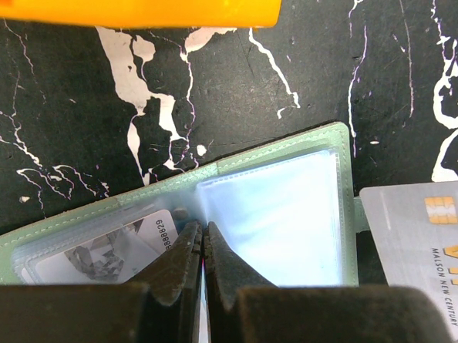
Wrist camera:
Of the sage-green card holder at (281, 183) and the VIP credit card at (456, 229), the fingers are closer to the sage-green card holder.
